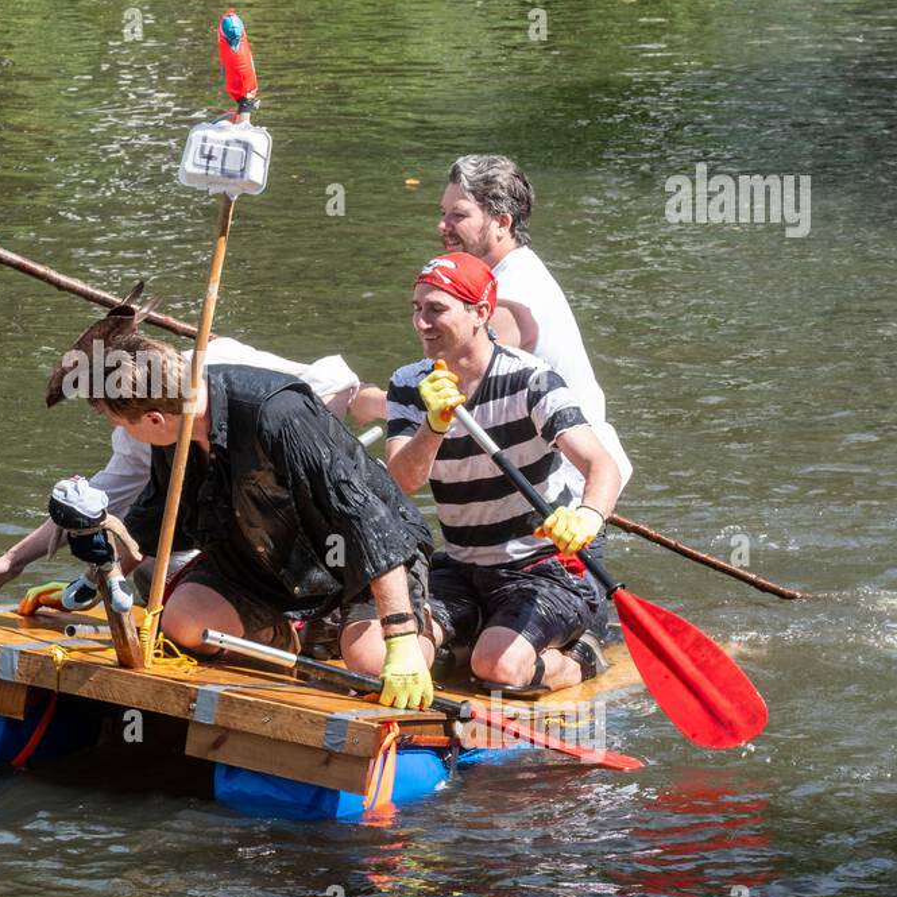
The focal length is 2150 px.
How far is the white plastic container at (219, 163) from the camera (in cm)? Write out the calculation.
Edge pixels: (181, 158), (271, 158)
Real size ≈ 26.3 cm
Size in the image = 271 − 181 = 90 px
Depth = focal length × real size / size in the image = 2150 × 26.3 / 90 = 628.3 cm
